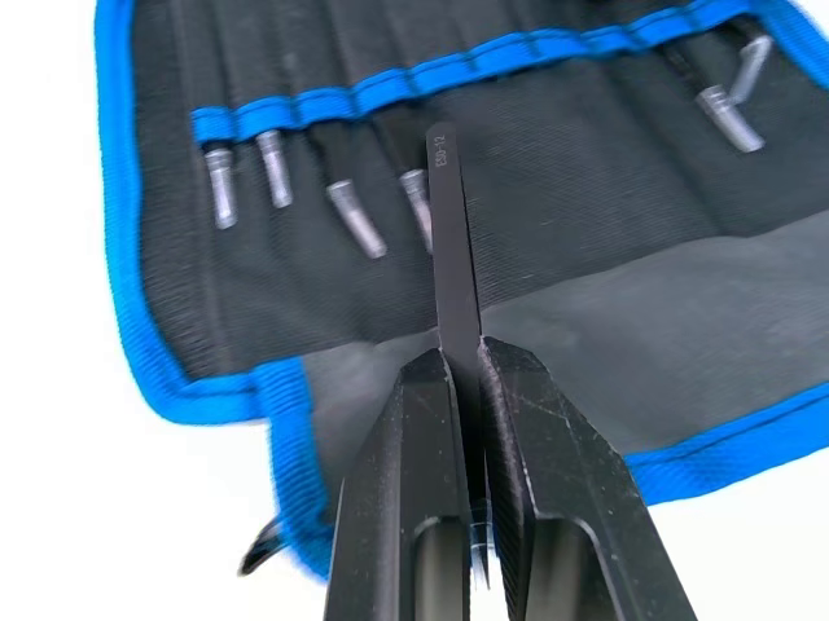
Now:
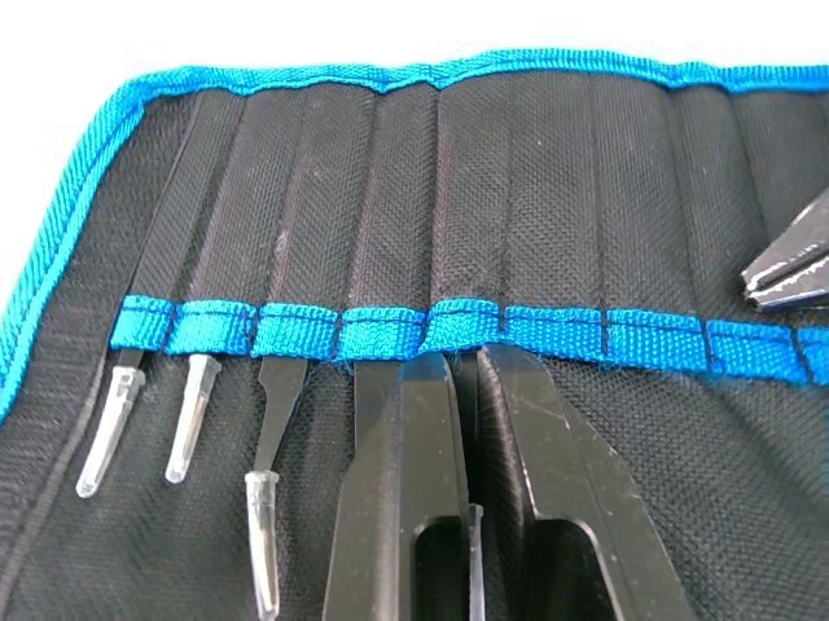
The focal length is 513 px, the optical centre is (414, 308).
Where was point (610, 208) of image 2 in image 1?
out of view
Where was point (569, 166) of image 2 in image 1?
out of view
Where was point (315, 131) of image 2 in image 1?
out of view
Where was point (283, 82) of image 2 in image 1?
out of view
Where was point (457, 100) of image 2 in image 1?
out of view
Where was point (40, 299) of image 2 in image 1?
[93, 19]
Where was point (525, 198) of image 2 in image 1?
out of view
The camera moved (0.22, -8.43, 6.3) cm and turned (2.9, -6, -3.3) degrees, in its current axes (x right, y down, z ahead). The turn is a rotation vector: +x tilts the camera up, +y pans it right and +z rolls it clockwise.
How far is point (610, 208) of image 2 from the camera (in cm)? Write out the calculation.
Same point in image 1: out of view, so can't triangulate
Estimated depth ≈ 11.2 cm
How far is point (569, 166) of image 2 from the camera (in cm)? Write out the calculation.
Same point in image 1: out of view, so can't triangulate
Estimated depth ≈ 11.8 cm
